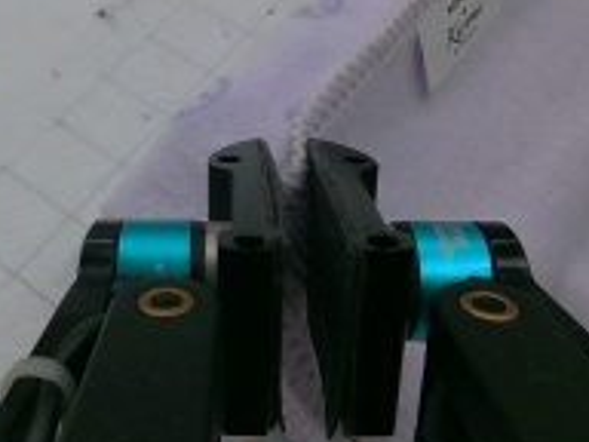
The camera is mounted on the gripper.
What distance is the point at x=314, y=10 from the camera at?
That's 8.0in.
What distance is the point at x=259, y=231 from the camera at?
That's 3.3in.
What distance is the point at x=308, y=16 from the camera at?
That's 7.9in.
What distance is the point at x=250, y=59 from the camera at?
That's 7.6in.
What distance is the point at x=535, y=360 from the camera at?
That's 2.6in.
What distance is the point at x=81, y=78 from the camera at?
That's 7.3in.
